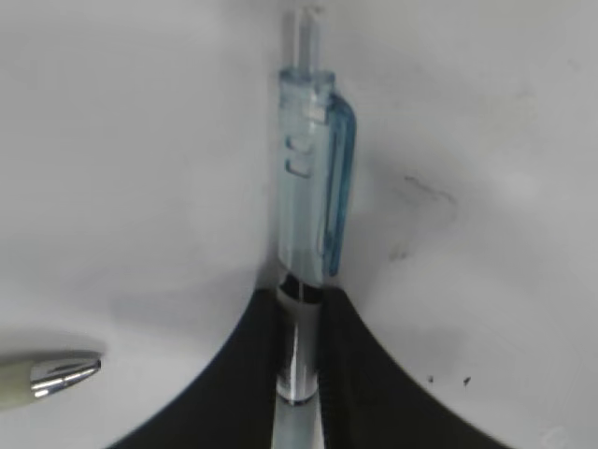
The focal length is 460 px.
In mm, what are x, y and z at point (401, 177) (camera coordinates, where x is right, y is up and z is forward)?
(23, 7, 103)

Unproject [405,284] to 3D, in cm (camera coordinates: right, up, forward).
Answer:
(2.7, -2.0, 11.7)

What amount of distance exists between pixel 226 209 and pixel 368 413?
56 millimetres

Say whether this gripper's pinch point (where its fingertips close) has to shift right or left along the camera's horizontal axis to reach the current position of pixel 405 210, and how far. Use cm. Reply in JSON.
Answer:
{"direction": "right", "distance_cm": 2.6}

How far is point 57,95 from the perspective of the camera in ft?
0.306

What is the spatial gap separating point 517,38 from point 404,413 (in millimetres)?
72

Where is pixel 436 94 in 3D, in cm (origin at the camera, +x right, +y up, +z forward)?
(2.8, 2.3, 9.4)

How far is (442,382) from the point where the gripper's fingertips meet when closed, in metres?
0.049

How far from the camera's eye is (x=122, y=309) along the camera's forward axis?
119 mm

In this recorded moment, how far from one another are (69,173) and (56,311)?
0.041m

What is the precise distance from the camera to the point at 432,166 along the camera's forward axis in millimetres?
102

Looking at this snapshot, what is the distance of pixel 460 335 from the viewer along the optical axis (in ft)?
0.411

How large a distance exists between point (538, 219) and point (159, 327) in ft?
0.325

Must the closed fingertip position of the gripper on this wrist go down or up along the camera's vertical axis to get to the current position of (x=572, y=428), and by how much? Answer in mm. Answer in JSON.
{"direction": "down", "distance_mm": 44}

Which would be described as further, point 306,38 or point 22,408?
point 22,408

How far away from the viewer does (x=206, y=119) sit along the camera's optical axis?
3.78 inches

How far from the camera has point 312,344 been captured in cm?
11.4

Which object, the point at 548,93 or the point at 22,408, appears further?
the point at 22,408

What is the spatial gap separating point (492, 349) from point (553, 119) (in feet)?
0.214

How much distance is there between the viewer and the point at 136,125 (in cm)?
9.6

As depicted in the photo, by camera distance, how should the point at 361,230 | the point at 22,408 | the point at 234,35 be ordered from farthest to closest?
1. the point at 22,408
2. the point at 361,230
3. the point at 234,35

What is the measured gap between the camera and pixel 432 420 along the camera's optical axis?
2.56 inches

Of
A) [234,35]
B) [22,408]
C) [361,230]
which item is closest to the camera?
[234,35]

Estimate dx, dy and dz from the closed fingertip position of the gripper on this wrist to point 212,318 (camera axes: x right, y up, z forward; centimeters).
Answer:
(-2.2, -0.4, 0.0)

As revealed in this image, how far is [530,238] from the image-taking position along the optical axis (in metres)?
0.111
